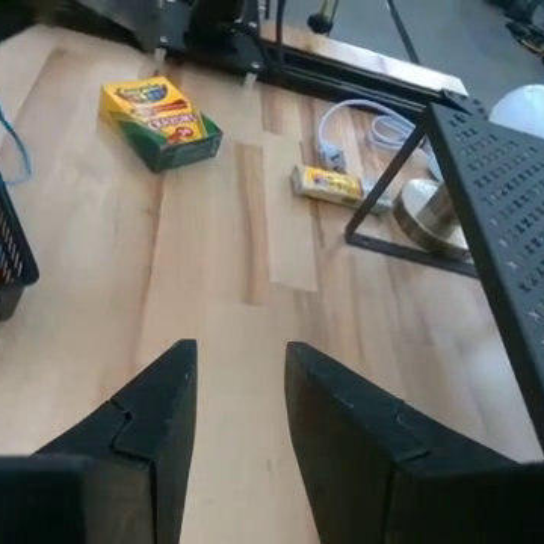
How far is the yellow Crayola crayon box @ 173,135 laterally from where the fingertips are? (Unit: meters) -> Left 0.039 meters
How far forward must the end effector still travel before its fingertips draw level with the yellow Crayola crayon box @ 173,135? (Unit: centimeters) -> 34.6 centimeters
